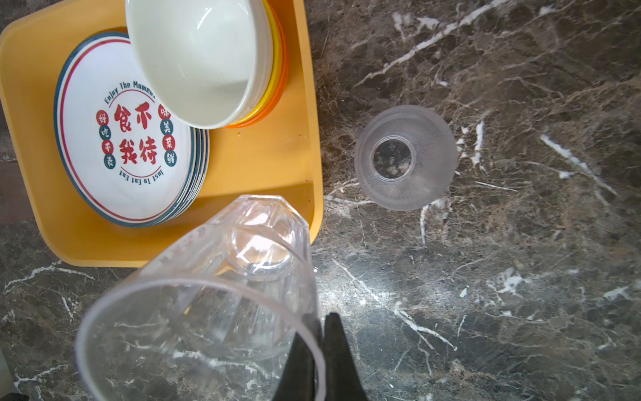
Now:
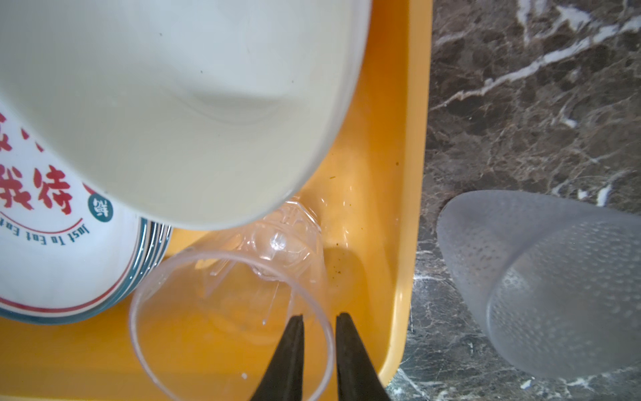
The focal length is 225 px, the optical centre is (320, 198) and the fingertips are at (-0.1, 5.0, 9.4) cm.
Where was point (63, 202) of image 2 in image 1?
[152, 157]
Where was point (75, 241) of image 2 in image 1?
[156, 180]
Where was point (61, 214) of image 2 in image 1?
[150, 164]
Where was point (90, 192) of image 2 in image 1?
[166, 149]
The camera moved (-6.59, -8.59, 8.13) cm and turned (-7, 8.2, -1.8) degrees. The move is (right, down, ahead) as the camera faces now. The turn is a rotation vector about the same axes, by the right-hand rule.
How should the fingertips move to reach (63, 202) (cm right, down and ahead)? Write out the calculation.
In image 1: (152, 157)
Lens distortion: small
Corrected for the turn = (152, 157) rotated by (7, -8.2, 1.8) degrees = (90, 113)
Parallax in y = 113 − 202 = -89 px
Pixels from centre = 113 − 198 = -85 px
Depth = (focal length × move down − pixels from centre × move ahead) / parallax = (225 × (-8.59) − (-85) × 8.13) / (-89) = (-1932.75 − (-691.05)) / (-89) = -1241.7 / (-89) = 14.0 cm
Right of the camera = (x − centre x) × depth / focal length = (63 − 320) × 14.0 / 225 = -16.0 cm
Down from the camera = (y − centre y) × depth / focal length = (202 − 198) × 14.0 / 225 = 0.2 cm
Offset = (right, down, depth) − fingertips = (-16.0, 0.2, 14.0) − (-0.1, 5.0, 9.4) = (-15.9, -4.8, 4.6) cm
Between the fingers? no
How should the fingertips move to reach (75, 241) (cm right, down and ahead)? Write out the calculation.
In image 1: (156, 180)
Lens distortion: small
Corrected for the turn = (156, 180) rotated by (7, -8.2, 1.8) degrees = (97, 141)
Parallax in y = 141 − 241 = -100 px
Pixels from centre = 141 − 198 = -57 px
Depth = (focal length × move down − pixels from centre × move ahead) / parallax = (225 × (-8.59) − (-57) × 8.13) / (-100) = (-1932.75 − (-463.41)) / (-100) = -1469.34 / (-100) = 14.7 cm
Right of the camera ≈ -16.1 cm
Down from the camera ≈ 2.6 cm
Offset = (right, down, depth) − fingertips = (-16.1, 2.6, 14.7) − (-0.1, 5.0, 9.4) = (-16.0, -2.4, 5.3) cm
Between the fingers? no
